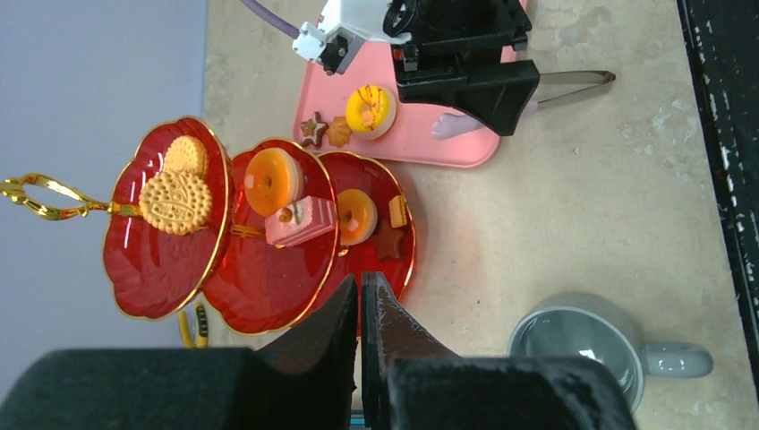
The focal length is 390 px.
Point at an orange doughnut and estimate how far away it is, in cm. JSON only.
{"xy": [272, 183], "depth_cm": 38.0}
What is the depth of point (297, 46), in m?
0.272
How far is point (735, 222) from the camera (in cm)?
30.3
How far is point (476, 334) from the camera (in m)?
0.399
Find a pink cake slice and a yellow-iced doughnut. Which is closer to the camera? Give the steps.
Pink cake slice: at (311, 221), depth ≈ 33.8 cm
Yellow-iced doughnut: at (372, 105), depth ≈ 46.7 cm
Compare the depths: 33.8 < 46.7
Answer: pink cake slice
